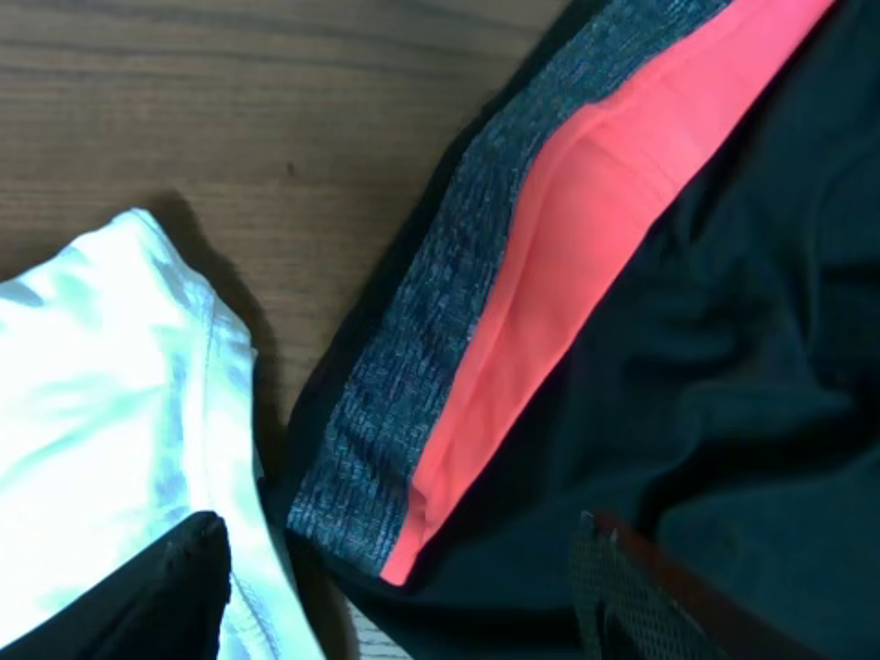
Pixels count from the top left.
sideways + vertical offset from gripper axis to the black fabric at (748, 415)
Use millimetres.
The alignment correction needed for the black fabric at (748, 415) in the gripper's frame is 132 mm right and 55 mm down.
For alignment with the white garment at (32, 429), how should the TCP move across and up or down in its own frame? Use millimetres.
It's 114 mm left and 37 mm down in the gripper's frame.
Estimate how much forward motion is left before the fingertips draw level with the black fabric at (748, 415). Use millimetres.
116 mm from the fingertips.
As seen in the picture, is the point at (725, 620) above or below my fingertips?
The point at (725, 620) appears below the fingertips in the picture.
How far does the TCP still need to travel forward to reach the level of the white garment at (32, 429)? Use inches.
3 in.
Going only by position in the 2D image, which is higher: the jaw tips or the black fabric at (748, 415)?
In the 2D image, the black fabric at (748, 415) appears higher than the jaw tips.
